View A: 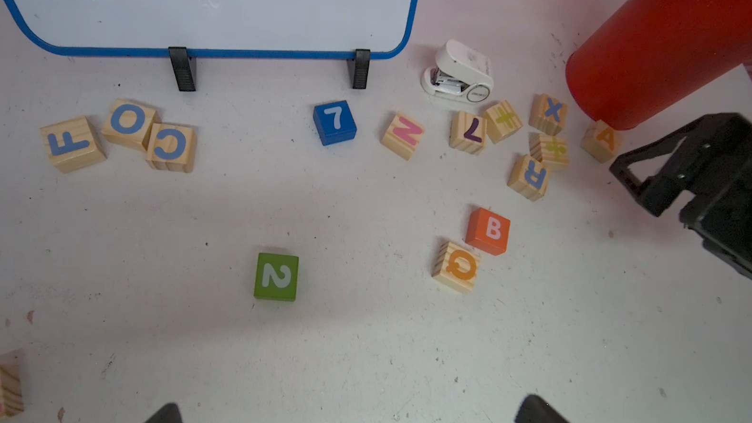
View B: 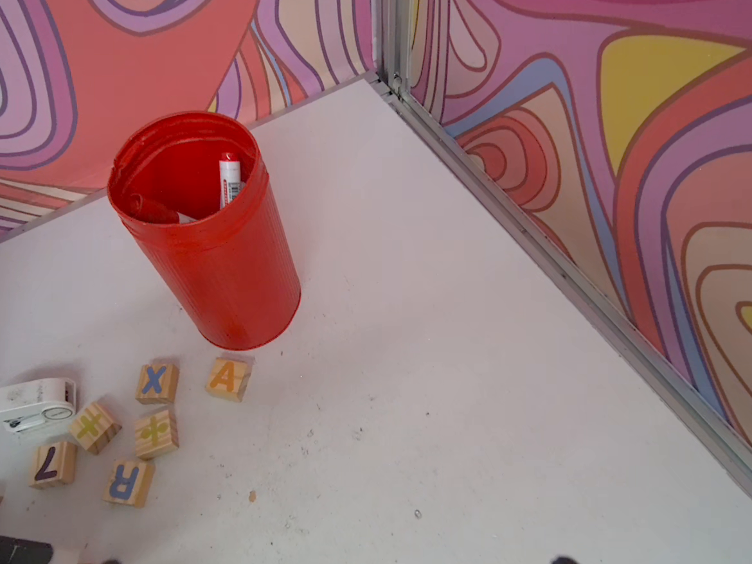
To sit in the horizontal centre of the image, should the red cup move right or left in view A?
Left.
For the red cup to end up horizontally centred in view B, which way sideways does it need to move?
Right.
